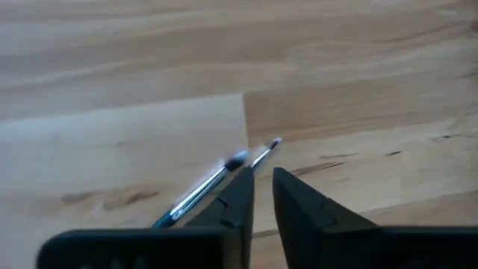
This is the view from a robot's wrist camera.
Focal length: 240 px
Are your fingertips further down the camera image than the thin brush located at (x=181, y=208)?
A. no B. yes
A.
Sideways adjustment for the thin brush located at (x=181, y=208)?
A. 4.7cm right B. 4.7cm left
B.
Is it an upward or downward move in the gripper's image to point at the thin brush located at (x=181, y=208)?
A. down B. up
A.
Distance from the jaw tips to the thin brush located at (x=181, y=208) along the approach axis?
2.2cm
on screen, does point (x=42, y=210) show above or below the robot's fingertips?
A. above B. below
B.
